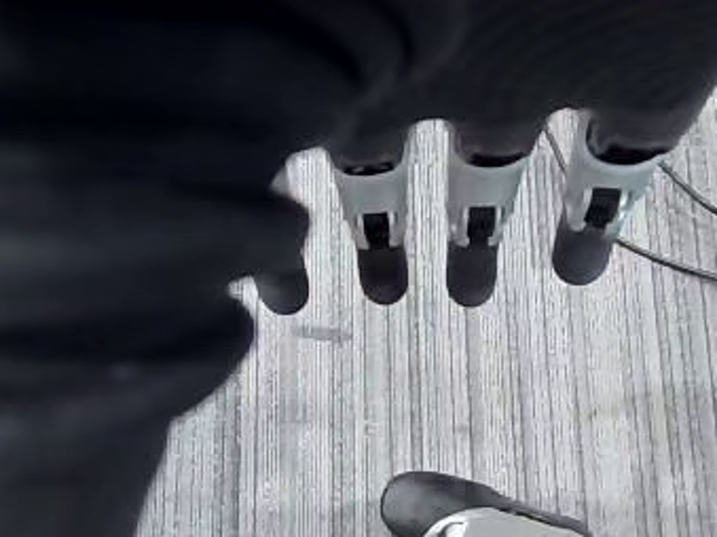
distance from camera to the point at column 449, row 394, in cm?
Estimated at 57.9 cm.
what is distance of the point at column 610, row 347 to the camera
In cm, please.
Approximately 57.3 cm.
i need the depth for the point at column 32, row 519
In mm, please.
Close to 69 mm.
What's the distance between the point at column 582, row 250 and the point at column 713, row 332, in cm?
It's about 45.4 cm.
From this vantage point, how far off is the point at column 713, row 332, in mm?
The point at column 713, row 332 sits about 566 mm away.
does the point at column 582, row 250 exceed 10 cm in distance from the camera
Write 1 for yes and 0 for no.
1
